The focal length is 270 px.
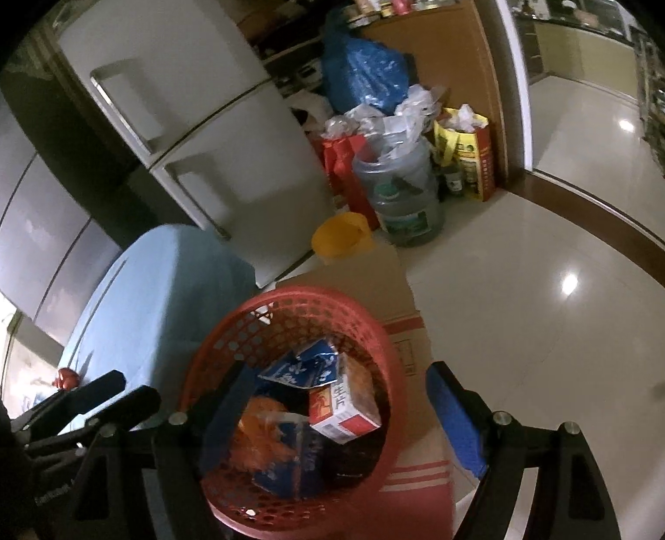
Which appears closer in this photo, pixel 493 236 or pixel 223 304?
pixel 223 304

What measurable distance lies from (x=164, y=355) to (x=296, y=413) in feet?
0.512

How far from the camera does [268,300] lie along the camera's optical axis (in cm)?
28.4

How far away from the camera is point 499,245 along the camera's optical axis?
83.1 cm

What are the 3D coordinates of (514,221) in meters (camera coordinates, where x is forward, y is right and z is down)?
(0.861, 0.701, -0.202)

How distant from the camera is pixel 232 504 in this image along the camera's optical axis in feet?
0.544

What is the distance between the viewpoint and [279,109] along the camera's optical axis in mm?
817

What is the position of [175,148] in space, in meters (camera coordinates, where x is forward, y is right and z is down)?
(0.694, -0.502, -0.400)

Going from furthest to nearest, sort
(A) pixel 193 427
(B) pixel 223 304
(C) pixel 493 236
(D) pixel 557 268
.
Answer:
(C) pixel 493 236 > (D) pixel 557 268 > (B) pixel 223 304 > (A) pixel 193 427

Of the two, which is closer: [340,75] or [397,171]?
[397,171]

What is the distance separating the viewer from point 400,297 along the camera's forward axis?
0.373m

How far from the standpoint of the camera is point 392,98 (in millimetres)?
941

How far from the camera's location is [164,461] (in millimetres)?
48

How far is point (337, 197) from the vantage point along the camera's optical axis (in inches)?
43.44

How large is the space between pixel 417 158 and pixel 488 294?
482mm

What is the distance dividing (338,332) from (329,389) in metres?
0.066

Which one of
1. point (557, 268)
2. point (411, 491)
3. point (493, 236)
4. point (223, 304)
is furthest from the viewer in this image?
point (493, 236)

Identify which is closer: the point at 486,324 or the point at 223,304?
the point at 223,304

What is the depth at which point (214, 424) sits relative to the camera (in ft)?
0.230

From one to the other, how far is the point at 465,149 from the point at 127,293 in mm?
1071

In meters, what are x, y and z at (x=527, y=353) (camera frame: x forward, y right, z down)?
(0.585, 0.550, 0.226)

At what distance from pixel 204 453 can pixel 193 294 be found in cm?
29.0

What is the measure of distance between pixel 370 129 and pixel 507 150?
1.866 ft
